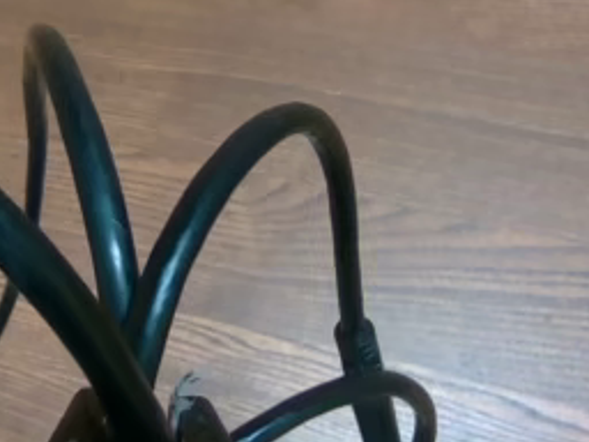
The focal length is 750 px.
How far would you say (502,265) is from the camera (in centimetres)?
59.6

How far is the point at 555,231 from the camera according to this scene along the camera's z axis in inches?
24.02

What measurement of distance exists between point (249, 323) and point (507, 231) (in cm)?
20.9

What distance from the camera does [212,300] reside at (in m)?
0.568

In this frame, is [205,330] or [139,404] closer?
[139,404]

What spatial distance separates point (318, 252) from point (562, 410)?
7.70 inches

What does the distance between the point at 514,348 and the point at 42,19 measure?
18.80 inches

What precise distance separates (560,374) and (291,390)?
0.614 feet

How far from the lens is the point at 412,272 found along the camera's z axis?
1.932 feet

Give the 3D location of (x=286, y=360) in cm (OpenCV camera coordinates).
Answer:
(-0.8, 10.0, 55.6)

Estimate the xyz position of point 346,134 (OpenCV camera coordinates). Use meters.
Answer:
(0.040, -0.072, 0.629)

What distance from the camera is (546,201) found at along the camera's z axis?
61.9cm

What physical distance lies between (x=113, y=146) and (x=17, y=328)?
0.550 ft

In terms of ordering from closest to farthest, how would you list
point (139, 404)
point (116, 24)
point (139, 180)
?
point (139, 404) < point (139, 180) < point (116, 24)

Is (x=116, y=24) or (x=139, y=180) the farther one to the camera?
(x=116, y=24)

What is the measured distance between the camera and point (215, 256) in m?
0.580

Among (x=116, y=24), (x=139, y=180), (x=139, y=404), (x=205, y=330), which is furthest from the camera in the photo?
(x=116, y=24)

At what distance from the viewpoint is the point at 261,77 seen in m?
0.644

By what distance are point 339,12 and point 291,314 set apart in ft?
0.914

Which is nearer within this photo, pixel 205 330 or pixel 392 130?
pixel 205 330

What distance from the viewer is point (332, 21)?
67.0 centimetres

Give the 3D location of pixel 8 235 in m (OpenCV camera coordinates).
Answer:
(-0.029, 0.002, 0.073)

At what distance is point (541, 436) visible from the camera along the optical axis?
553mm
